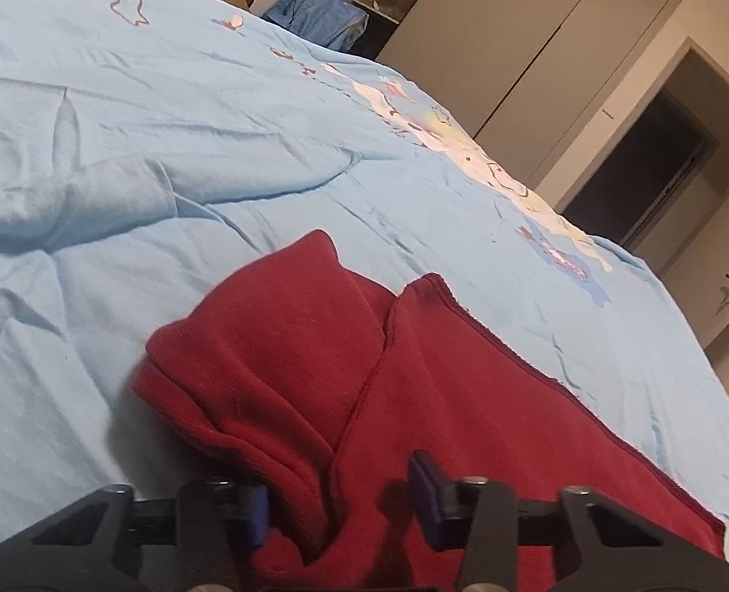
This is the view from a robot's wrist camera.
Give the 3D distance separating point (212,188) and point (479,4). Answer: 290.0 centimeters
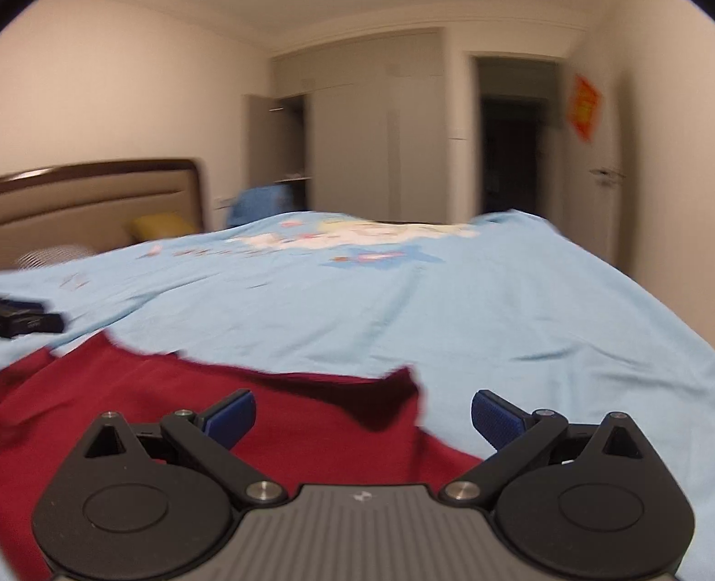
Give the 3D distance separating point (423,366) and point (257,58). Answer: 352.7 centimeters
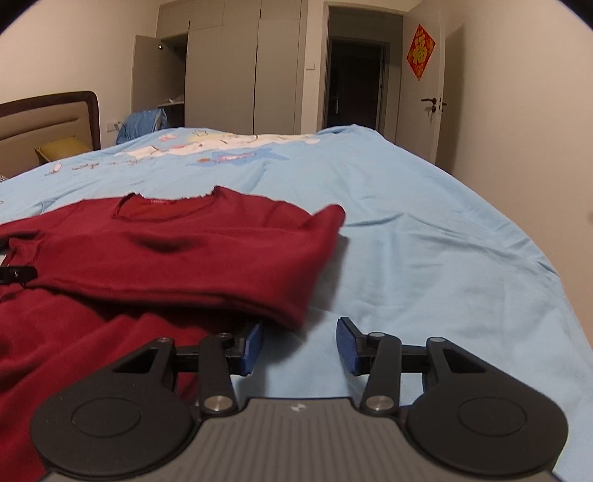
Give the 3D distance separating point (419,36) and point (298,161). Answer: 217.8 centimeters
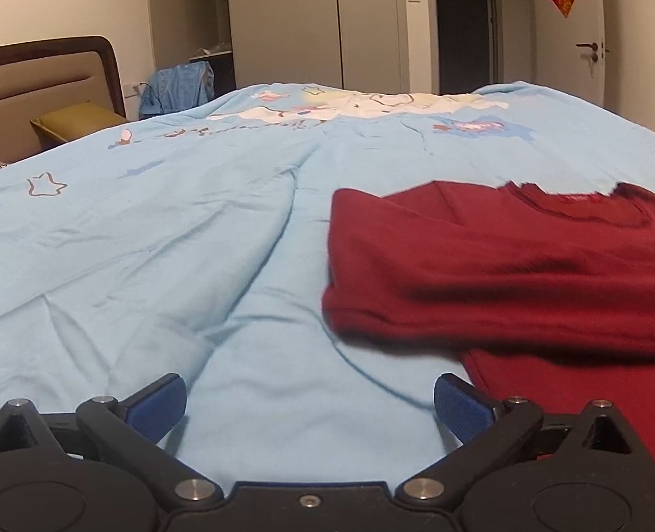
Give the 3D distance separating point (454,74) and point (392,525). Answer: 444.5 centimeters
